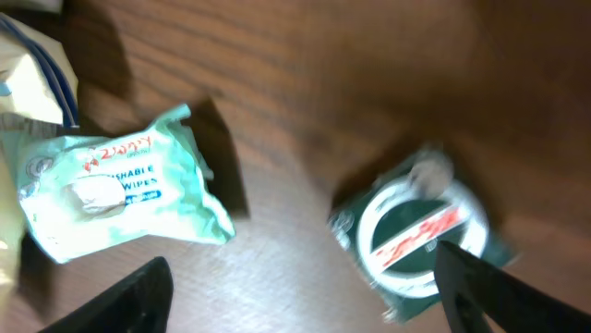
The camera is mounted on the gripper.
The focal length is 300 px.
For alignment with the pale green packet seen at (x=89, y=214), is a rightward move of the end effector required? no
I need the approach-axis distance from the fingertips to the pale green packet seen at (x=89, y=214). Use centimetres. roughly 5 cm
